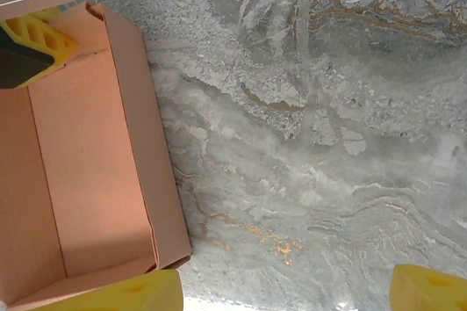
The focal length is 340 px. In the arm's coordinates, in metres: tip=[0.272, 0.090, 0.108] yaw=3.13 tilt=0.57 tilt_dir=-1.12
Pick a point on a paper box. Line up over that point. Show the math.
Paper box: at (83, 162)
Going straight down, the gripper lands at: (334, 228)
Error right in the image: about -0.164 m
Error up in the image: about 0.041 m
Image right, in the arm's axes = (cos(yaw), sin(yaw)) = (cos(3.13), sin(3.13)) = (-1.000, 0.012)
Image up, in the arm's axes = (-sin(yaw), cos(yaw)) = (-0.012, -1.000)
Move = error right * image right + error up * image up = -0.164 * (-1.000, 0.012) + 0.041 * (-0.012, -1.000) = (0.164, -0.043) m
New position = tip + move = (0.272, 0.090) + (0.164, -0.043) = (0.436, 0.047) m
Length of the move = sqrt(0.164^2 + (-0.043)^2) = 0.170 m
Lined up to begin with (within 0.02 m)? 0.170 >= 0.02, so no
